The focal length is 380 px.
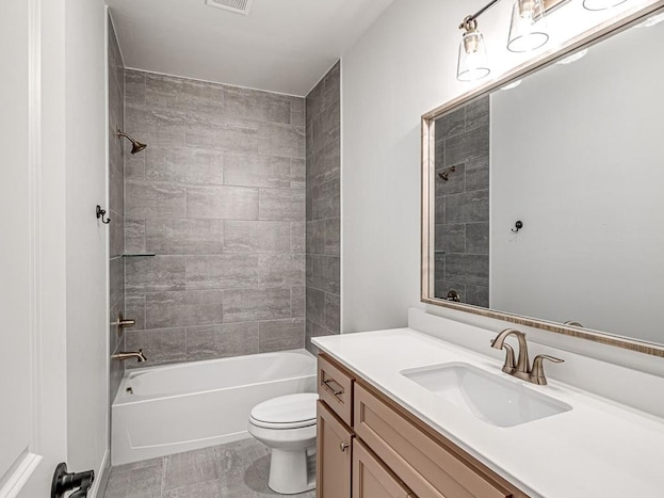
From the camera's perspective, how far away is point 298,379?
110 inches

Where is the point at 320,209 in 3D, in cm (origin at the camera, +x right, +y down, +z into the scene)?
(-9, -32, 308)

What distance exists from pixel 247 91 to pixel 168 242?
1.42m

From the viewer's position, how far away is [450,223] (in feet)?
5.50

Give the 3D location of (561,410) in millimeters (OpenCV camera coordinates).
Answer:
(612, 430, 1013)

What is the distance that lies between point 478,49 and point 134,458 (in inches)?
112

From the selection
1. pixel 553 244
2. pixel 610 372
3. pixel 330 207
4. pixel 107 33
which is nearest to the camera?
pixel 610 372

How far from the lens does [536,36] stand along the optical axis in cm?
121

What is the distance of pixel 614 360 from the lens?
3.36ft

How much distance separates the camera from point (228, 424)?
259 centimetres

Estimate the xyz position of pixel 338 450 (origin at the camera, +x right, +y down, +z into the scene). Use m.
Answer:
(0.02, 0.76, 1.43)

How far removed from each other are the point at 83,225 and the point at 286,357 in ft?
6.76

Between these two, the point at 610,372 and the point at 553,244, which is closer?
the point at 610,372

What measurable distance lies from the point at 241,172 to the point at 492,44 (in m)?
2.24

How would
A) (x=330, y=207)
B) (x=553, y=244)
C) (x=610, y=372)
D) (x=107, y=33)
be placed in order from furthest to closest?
(x=330, y=207), (x=107, y=33), (x=553, y=244), (x=610, y=372)

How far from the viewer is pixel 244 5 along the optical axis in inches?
82.3

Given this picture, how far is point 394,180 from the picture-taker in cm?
206

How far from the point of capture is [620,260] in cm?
104

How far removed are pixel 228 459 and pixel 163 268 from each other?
4.82ft

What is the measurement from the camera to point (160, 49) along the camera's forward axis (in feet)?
8.49

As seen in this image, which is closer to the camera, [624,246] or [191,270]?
[624,246]

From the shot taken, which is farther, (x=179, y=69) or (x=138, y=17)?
(x=179, y=69)

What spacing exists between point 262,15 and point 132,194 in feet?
5.23
